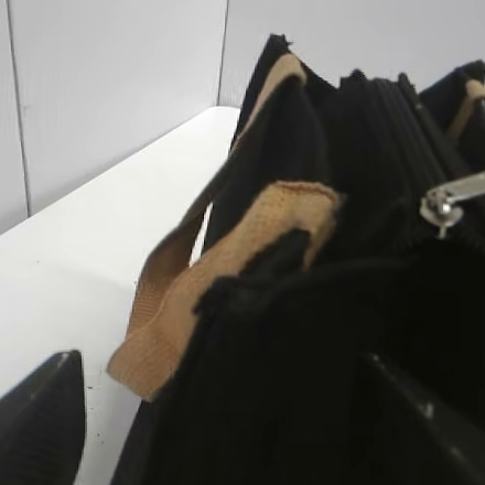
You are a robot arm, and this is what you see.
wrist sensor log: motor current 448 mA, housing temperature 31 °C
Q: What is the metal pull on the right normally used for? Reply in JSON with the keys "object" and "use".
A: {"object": "zipper pull", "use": "sliding a zipper open or closed"}
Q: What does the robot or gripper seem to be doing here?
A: It seems to be reaching in to handle a bag, perhaps to grasp it or work its zipper.
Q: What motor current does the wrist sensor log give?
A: The log gives a motor current of 448 mA.
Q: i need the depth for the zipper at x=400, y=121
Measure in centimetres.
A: ~14.9 cm
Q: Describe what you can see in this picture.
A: A black fabric bag with tan straps and a silver zipper pull fills much of the view. It is on a white surface with pale panelled walls behind it. Dark gripper fingers show at the lower left and lower right.
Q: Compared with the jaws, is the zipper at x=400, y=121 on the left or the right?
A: right
